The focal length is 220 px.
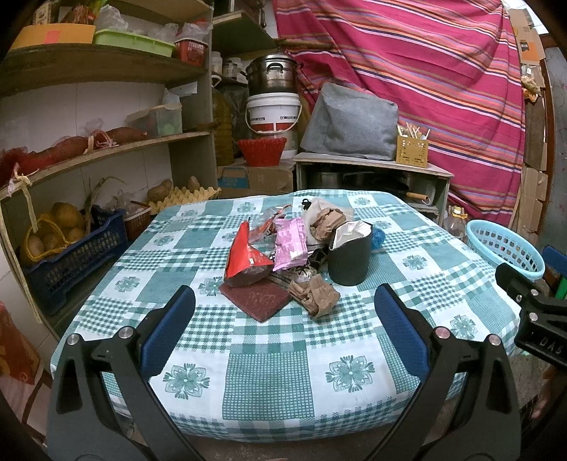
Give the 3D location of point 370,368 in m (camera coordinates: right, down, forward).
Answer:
(0.084, 0.137, 0.165)

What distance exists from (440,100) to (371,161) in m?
0.72

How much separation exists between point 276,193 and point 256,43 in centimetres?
97.7

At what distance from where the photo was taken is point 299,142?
1.16m

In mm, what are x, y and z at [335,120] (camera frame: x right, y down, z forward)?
(246, -500, 929)

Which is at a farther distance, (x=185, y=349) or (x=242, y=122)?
(x=242, y=122)

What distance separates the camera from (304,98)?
116.8 centimetres

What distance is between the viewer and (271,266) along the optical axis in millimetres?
270

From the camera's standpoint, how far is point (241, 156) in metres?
1.24

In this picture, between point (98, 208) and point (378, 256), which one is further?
point (98, 208)

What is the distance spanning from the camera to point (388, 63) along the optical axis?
2.912 feet

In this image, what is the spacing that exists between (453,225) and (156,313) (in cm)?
140.1

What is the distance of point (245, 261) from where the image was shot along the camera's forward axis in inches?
10.20

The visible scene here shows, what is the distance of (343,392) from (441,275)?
0.25 metres

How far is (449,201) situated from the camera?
116.2 centimetres

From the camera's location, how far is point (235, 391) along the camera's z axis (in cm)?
15.2

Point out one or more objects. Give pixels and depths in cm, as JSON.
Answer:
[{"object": "table", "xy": [270, 376], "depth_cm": 16.8}, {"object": "striped pink curtain", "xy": [426, 71], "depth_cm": 84.3}]

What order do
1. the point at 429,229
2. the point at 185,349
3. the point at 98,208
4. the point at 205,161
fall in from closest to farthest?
the point at 185,349, the point at 429,229, the point at 98,208, the point at 205,161
